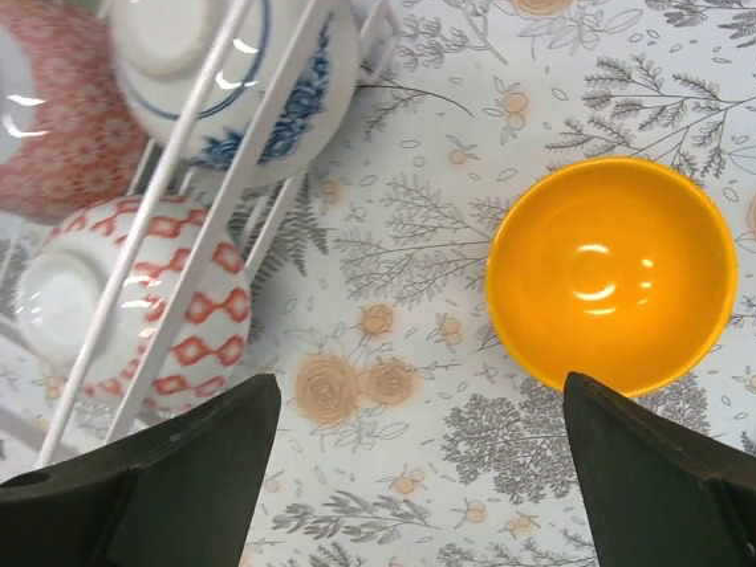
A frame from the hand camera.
For someone standing behind the camera and looking the same way, is the glossy orange bowl @ (612, 266) to their left or right?
a. left
b. right
-> b. right
If air were blown at the red-and-white patterned bowl @ (60, 286) from the outside inward toward the photo's middle, which way would the red-and-white patterned bowl @ (60, 286) be pushed, right or left?
a. right
b. left
-> a. right
